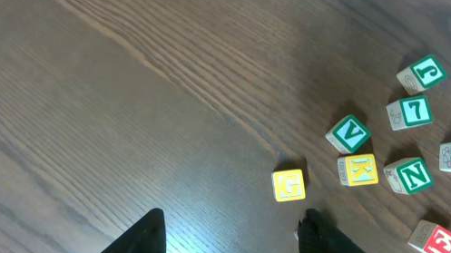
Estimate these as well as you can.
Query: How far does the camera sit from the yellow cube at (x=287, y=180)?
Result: It's roughly 30.4 centimeters from the lens.
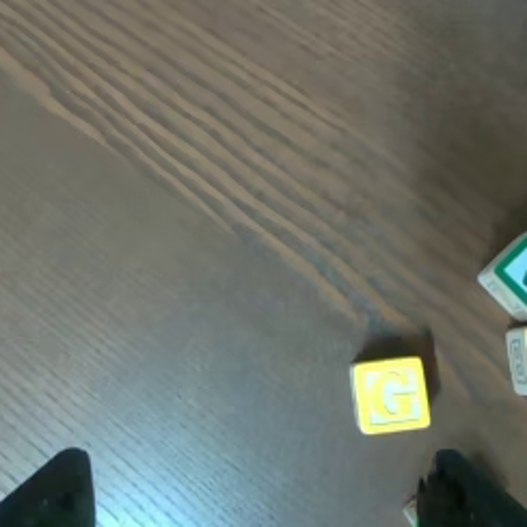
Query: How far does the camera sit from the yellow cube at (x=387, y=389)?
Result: It's roughly 30.4 centimeters from the lens.
